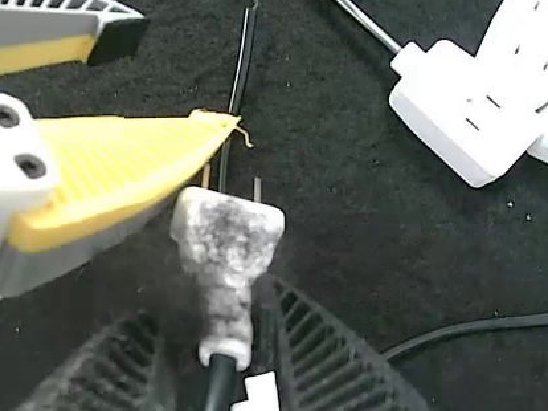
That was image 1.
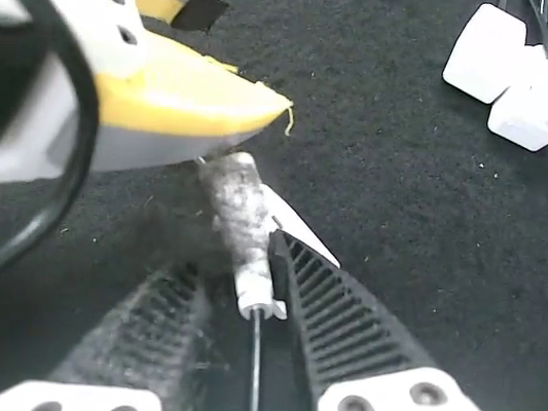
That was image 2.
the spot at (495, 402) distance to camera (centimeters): 19.4
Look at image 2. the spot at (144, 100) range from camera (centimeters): 8.1
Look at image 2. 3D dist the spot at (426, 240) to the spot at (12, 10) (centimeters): 18.8
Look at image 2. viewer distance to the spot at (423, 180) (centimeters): 22.3
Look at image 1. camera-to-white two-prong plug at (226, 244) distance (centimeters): 12.4
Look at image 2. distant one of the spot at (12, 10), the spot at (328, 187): spot at (328, 187)
